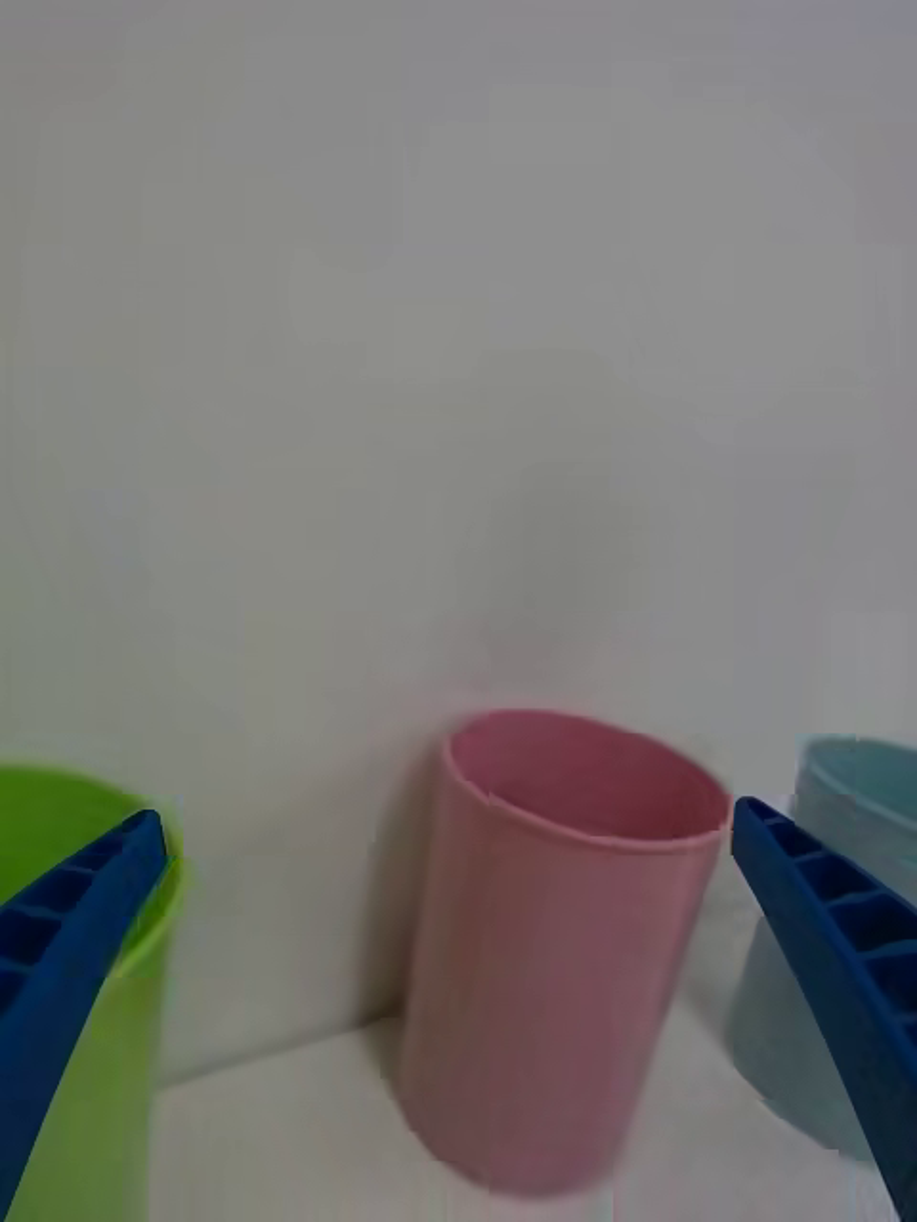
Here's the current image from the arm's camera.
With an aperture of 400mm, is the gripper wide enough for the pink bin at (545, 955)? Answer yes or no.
Yes

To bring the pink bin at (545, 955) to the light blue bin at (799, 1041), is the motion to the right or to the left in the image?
Right

